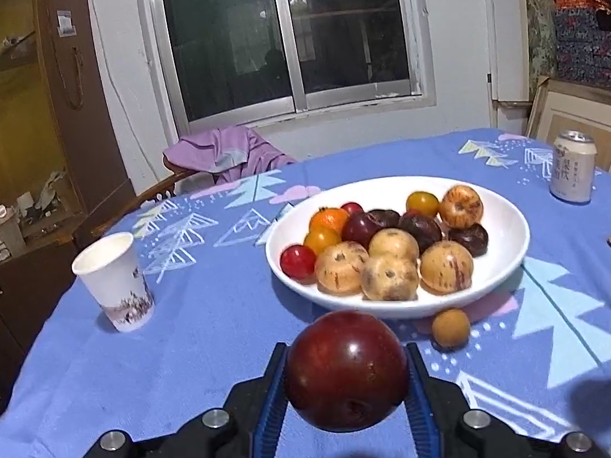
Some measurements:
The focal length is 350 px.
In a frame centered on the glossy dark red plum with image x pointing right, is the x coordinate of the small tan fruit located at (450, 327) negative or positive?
Positive

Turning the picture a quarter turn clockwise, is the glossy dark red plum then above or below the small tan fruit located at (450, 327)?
Above

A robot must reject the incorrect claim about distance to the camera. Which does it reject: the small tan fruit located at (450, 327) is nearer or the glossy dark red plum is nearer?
The small tan fruit is nearer

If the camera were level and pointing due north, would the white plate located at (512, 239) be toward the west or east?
East

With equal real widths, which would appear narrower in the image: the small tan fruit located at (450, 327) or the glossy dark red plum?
The small tan fruit

